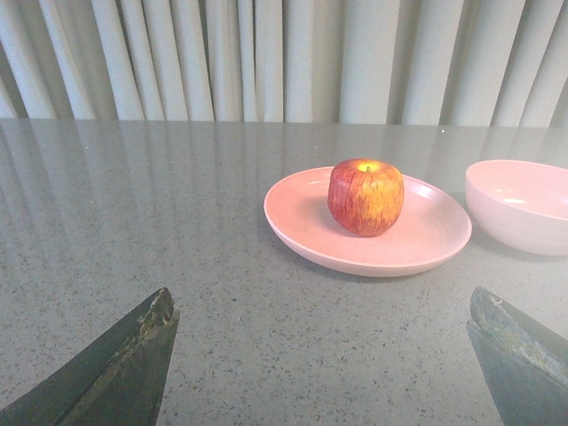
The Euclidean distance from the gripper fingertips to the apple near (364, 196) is 8.0 inches.
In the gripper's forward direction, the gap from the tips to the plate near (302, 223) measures 8.8 inches.
